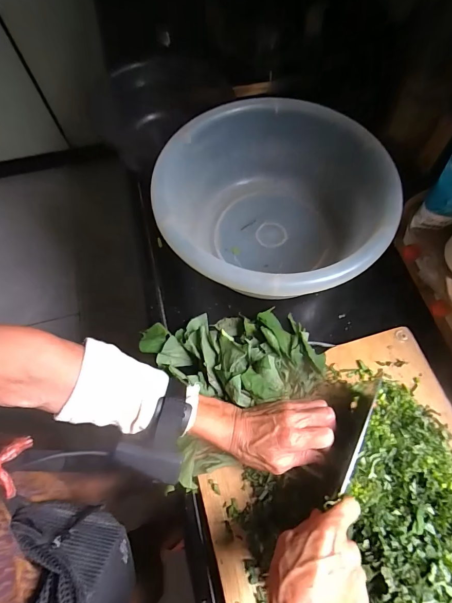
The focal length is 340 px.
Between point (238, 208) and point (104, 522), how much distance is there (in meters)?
0.472

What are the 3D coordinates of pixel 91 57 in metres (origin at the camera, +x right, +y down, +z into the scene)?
(-0.402, -0.746, 1.117)

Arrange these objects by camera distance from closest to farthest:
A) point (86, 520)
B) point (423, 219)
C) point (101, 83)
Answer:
point (86, 520) < point (423, 219) < point (101, 83)

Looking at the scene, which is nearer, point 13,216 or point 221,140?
point 221,140

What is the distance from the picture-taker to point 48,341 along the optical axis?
1.011 feet

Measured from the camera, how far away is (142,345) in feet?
1.584

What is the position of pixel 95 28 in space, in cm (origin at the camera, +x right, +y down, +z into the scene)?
(-34.5, -73.9, 99.1)

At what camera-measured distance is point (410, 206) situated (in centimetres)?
48.9

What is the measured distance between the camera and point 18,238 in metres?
1.890

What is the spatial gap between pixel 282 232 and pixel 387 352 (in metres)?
0.249

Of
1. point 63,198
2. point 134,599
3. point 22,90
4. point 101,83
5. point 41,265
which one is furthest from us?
point 41,265

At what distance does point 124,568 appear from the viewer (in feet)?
1.161

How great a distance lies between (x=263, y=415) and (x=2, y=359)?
9.62 inches

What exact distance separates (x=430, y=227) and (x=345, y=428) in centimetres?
30.0

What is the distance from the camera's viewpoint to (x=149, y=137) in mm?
1338

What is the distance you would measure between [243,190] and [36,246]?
1669 millimetres

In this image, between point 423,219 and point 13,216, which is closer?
point 423,219

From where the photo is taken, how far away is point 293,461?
0.345m

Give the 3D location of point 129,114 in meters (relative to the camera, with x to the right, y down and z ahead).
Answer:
(-0.335, -0.667, 1.288)

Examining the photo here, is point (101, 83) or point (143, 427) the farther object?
point (101, 83)

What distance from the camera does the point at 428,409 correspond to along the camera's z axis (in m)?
0.401

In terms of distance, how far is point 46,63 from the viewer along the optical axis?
1302 mm

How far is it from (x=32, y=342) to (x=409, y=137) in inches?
25.19
